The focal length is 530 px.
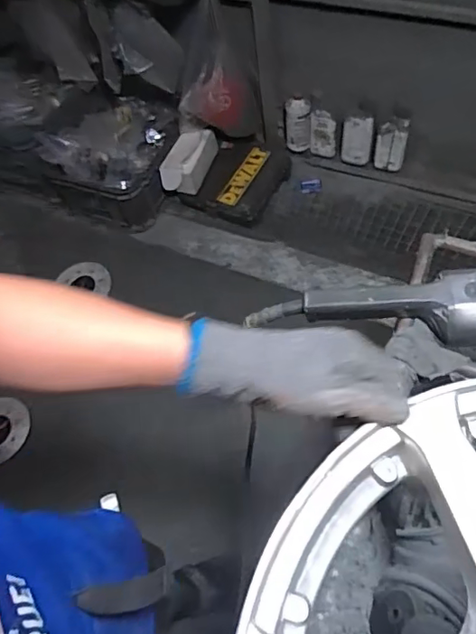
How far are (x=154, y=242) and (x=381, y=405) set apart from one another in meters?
1.34

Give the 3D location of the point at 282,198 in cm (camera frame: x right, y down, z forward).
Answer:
(14.7, -38.9, 166.0)

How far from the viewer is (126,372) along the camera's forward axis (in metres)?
0.41

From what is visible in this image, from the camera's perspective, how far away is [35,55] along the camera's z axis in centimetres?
158.7

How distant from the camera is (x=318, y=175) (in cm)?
166.8

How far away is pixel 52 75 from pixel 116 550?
1.51 metres

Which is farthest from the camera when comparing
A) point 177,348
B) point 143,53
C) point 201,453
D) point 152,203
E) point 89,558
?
point 152,203

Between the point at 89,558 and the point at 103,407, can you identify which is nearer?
the point at 89,558

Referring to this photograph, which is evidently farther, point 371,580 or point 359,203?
point 359,203

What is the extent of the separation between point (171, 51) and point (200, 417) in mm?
1001

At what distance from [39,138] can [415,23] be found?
1065 mm

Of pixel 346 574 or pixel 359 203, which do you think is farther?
pixel 359 203

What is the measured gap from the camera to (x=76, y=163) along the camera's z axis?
155.0 cm

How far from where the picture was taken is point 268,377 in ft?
1.28

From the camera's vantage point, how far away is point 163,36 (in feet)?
4.63

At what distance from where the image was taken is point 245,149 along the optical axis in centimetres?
170.2

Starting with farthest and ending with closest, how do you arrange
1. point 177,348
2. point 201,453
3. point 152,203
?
point 152,203, point 201,453, point 177,348

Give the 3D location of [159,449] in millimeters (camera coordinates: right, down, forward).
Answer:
(-188, 317, 1352)

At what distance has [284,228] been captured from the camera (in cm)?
165.1

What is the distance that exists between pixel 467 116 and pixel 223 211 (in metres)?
0.77

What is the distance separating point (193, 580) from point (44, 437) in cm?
51.1

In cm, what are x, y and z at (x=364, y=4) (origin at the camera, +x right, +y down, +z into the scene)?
(32.0, -79.2, 124.2)

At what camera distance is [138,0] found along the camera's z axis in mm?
1350
